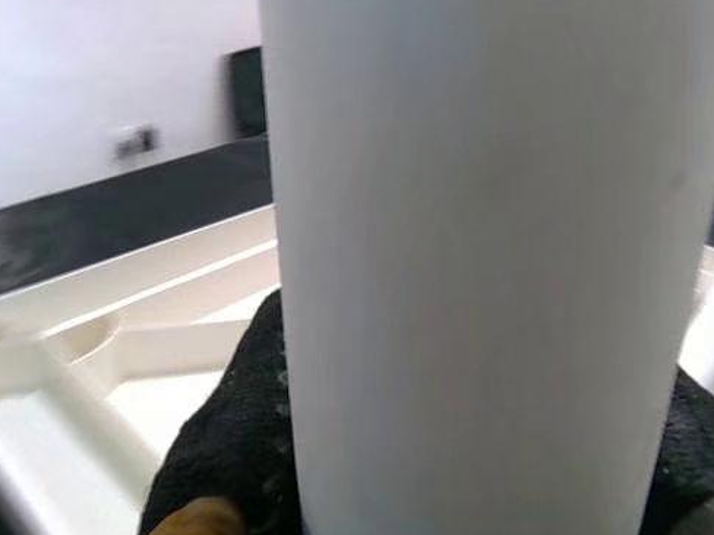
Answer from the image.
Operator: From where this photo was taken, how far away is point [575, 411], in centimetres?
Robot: The camera is 5.1 centimetres from point [575, 411].
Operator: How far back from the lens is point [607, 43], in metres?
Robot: It's about 0.045 metres away.
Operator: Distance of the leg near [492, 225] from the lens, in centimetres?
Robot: It's about 4.9 centimetres away.
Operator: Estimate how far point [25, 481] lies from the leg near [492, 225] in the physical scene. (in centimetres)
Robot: approx 23.7 centimetres
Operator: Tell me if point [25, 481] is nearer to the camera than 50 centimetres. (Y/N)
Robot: Y
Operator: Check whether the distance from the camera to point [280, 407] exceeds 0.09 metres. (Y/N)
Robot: N
